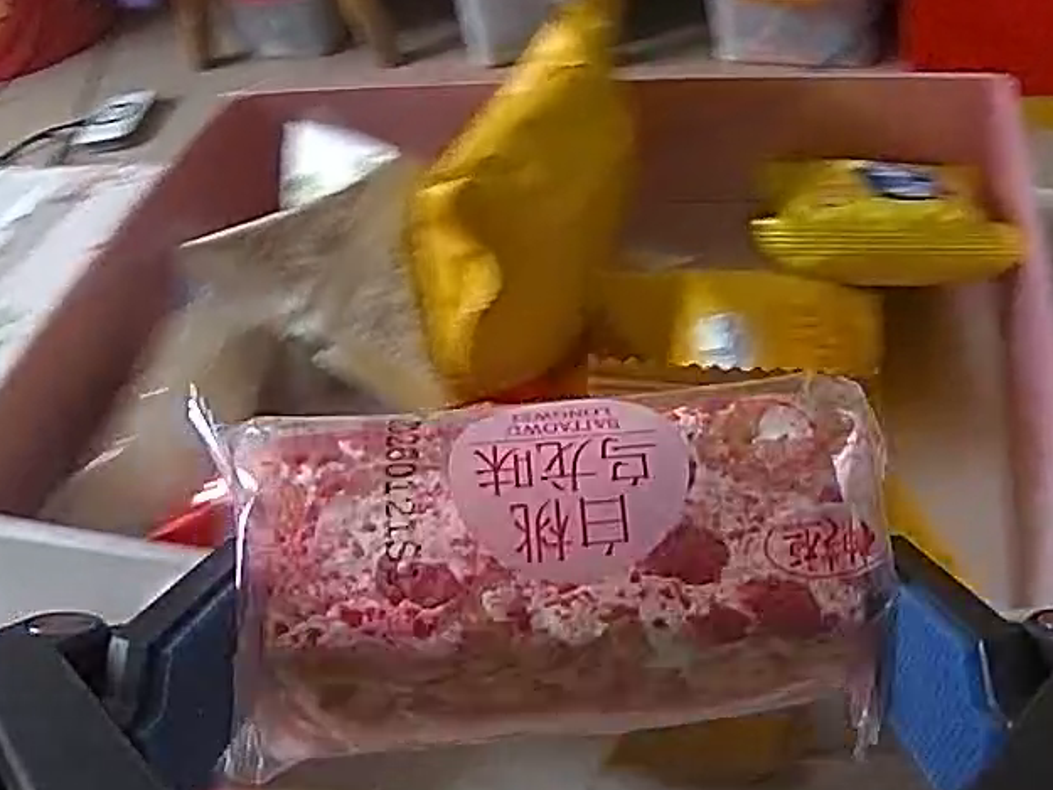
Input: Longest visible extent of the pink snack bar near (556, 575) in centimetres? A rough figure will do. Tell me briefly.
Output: Looks like 7 centimeters.
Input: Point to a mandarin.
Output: No mandarin in view, so I can't say.
